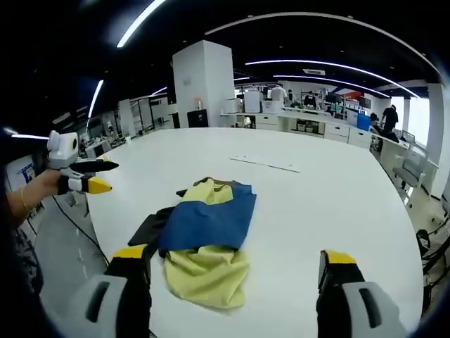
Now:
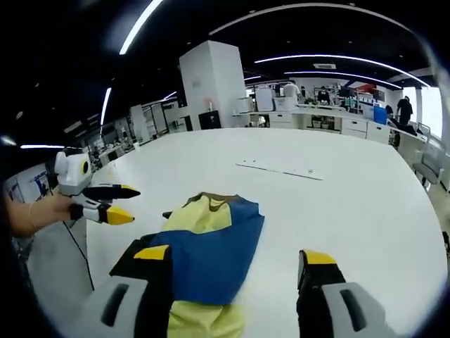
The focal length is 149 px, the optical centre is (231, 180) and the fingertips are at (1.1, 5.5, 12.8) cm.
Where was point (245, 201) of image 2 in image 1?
[241, 184]
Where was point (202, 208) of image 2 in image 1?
[210, 187]
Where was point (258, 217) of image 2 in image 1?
[252, 195]
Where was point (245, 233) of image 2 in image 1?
[243, 205]
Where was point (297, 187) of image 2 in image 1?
[280, 177]
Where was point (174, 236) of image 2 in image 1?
[191, 205]
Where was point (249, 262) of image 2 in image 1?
[248, 223]
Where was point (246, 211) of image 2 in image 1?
[243, 190]
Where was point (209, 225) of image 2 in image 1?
[216, 200]
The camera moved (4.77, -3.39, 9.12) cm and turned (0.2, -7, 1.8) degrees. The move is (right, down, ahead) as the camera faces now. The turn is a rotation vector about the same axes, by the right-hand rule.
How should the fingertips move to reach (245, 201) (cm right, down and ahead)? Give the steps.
Match in image 1: (241, 184)
Lens distortion: small
Corrected for the turn = (241, 184) rotated by (-0.2, 7, -1.8) degrees = (260, 184)
Parallax in y = 184 - 201 = -17 px
Pixels from centre = 184 - 180 = 4 px
Depth = (focal length × move down - pixels from centre × move ahead) / parallax = (149 × (-3.39) - 4 × 9.12) / (-17) = (-505.11 - 36.48) / (-17) = -541.59 / (-17) = 31.9 cm
Right of the camera = (x - centre x) × depth / focal length = (245 - 231) × 31.9 / 149 = 3.0 cm
Down from the camera = (y - centre y) × depth / focal length = (201 - 180) × 31.9 / 149 = 4.5 cm
Offset = (right, down, depth) - fingertips = (3.0, 4.5, 31.9) - (1.1, 5.5, 12.8) = (1.9, -1.0, 19.1) cm
Between the fingers? no
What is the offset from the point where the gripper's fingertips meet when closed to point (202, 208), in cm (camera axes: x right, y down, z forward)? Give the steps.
Match in image 1: (210, 187)
Lens distortion: small
Corrected for the turn = (210, 187) rotated by (-0.2, 7, -1.8) degrees = (229, 188)
Parallax in x = 229 - 202 = 27 px
Pixels from centre = 229 - 231 = -2 px
Depth = (focal length × move right - pixels from centre × move ahead) / parallax = (149 × 4.77 - (-2) × 9.12) / 27 = (710.73 - (-18.24)) / 27 = 728.97 / 27 = 27.0 cm
Right of the camera ≈ -5.5 cm
Down from the camera ≈ 5.1 cm
Offset = (right, down, depth) - fingertips = (-5.5, 5.1, 27.0) - (1.1, 5.5, 12.8) = (-6.6, -0.4, 14.2) cm
Between the fingers? no
